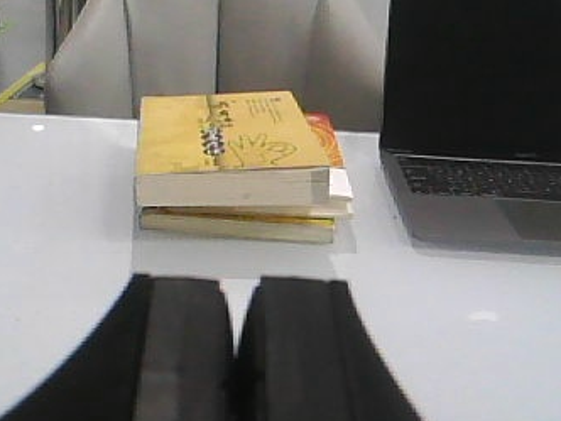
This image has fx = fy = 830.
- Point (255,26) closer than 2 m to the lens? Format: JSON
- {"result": true}
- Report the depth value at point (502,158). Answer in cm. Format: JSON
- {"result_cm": 84.7}
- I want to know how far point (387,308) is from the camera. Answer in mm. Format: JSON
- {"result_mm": 565}
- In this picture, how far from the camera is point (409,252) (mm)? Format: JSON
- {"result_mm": 647}
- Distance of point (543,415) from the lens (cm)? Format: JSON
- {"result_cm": 46.8}
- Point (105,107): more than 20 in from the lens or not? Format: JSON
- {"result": true}
